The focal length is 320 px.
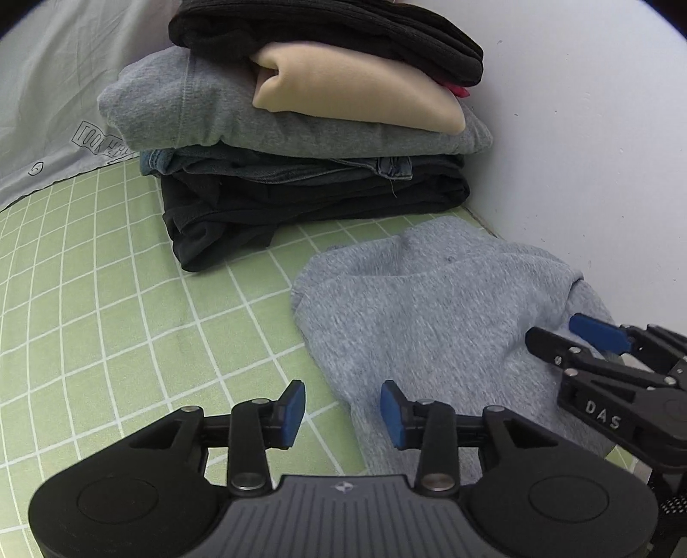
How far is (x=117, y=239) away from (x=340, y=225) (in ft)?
0.733

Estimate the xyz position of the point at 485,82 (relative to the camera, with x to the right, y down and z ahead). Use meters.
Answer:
(0.167, -0.268, 0.272)

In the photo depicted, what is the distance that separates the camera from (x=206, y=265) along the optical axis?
0.779ft

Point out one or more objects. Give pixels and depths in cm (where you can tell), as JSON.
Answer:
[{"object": "pale printed sheet", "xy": [56, 86]}, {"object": "green checked sheet", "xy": [107, 326], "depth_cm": 19.4}, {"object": "folded light grey garment", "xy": [430, 309], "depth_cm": 18.9}]

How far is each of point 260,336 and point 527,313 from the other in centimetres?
18.0

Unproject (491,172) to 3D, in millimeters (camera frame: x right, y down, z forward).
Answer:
(179, -168, 326)

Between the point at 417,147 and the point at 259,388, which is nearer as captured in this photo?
the point at 259,388

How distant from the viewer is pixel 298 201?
258 millimetres

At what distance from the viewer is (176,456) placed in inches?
2.60

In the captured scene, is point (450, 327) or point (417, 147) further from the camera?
point (417, 147)

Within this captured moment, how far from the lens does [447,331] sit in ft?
0.598

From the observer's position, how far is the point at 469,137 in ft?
0.909

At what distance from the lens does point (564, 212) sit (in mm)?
265

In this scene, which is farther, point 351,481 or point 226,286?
point 226,286

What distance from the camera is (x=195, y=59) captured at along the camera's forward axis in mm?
137

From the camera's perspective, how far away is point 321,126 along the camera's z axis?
20.4 centimetres

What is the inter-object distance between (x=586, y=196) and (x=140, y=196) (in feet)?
1.546

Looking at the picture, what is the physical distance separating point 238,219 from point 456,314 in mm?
176
